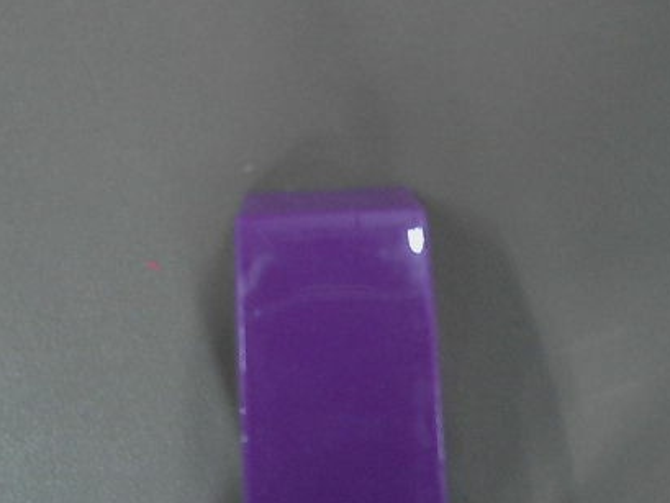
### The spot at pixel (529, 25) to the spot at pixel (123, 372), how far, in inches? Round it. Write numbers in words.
four inches

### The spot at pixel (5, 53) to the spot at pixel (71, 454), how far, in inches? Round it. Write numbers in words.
three inches

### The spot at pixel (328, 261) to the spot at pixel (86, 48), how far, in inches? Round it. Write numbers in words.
two inches

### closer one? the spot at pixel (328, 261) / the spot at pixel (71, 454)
the spot at pixel (328, 261)

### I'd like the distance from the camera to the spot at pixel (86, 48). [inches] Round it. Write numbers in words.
five inches

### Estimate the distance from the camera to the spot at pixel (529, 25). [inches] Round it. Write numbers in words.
five inches

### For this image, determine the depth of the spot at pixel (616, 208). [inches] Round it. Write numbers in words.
six inches

